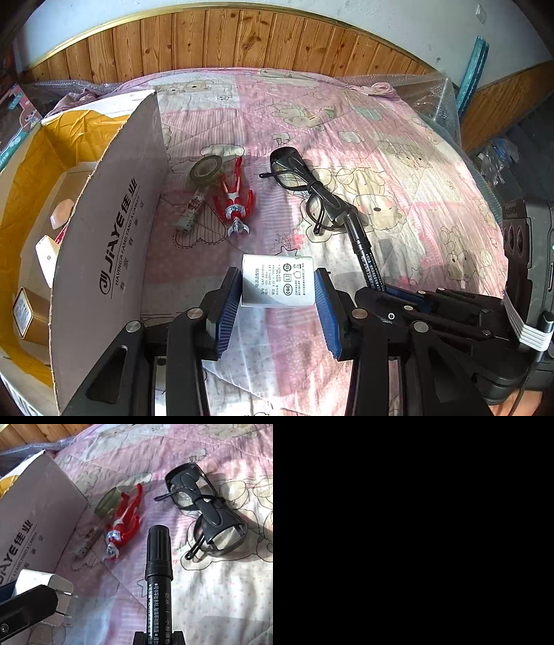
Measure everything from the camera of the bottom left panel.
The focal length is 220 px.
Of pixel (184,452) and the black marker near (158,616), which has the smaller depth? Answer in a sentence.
Of pixel (184,452) and the black marker near (158,616), the one in front from the camera's view is the black marker near (158,616).
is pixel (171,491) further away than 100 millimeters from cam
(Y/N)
Y
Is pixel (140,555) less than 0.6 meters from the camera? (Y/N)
Y
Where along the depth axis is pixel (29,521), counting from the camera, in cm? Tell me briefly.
The z-distance from the camera to pixel (29,521) is 26.6 centimeters.
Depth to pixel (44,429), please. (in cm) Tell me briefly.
Pixel (44,429) sits 69.4 centimeters from the camera.
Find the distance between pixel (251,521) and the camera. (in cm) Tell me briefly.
From the lens, pixel (251,521) is about 20.3 centimeters away.
